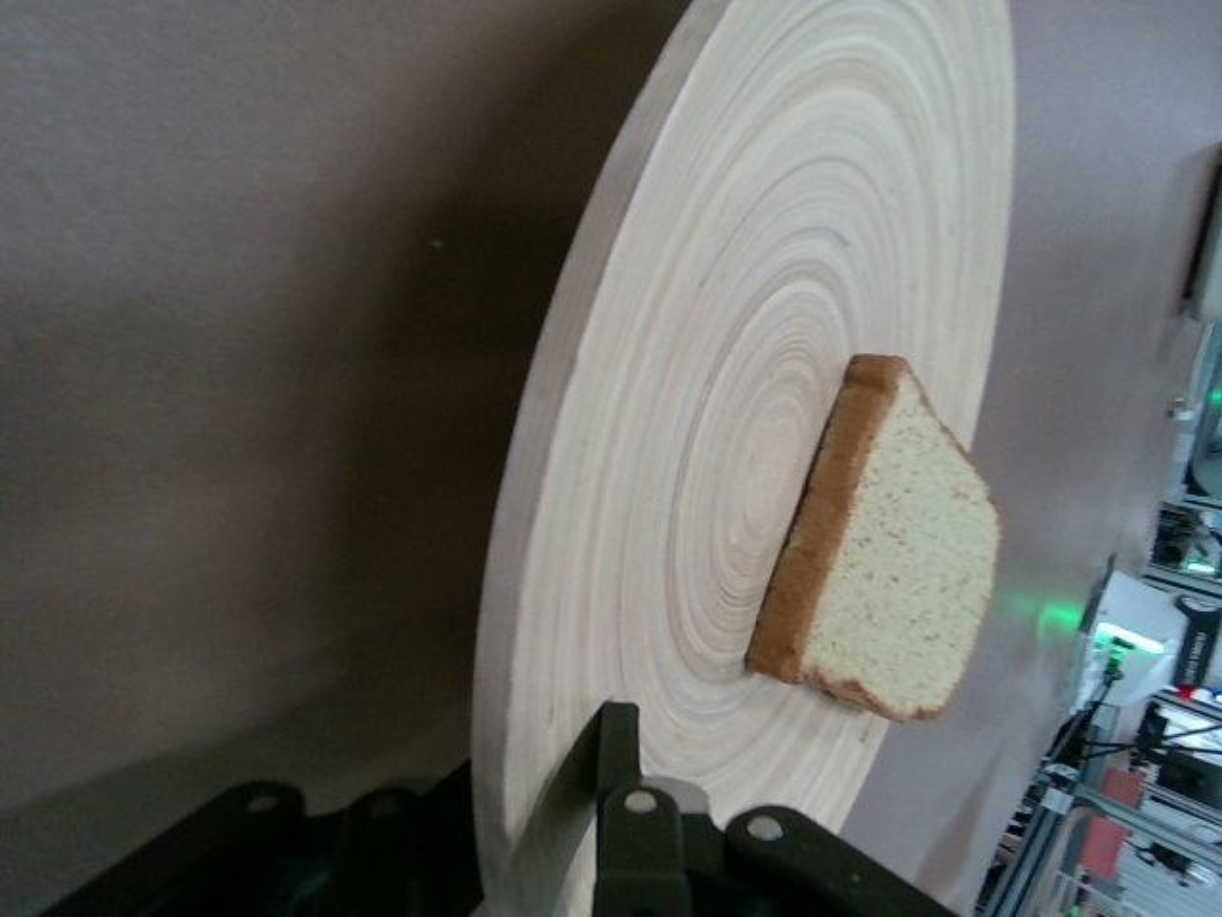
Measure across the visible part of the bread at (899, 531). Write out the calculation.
Actual span ≈ 9.9 cm
Endpoints: (840, 701), (939, 421)
Span in pixels = sqrt((939 - 840)^2 + (701 - 421)^2) = 297 px
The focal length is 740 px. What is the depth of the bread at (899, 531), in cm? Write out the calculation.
Depth = focal length * actual span / span in pixels = 740 * 9.9 / 297 = 24.7 cm
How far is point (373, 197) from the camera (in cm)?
13.3
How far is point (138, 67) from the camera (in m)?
0.10
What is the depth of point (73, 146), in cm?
10.0
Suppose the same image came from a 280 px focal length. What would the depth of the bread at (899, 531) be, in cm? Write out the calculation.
Depth = focal length * actual span / span in pixels = 280 * 9.9 / 297 = 9.3 cm
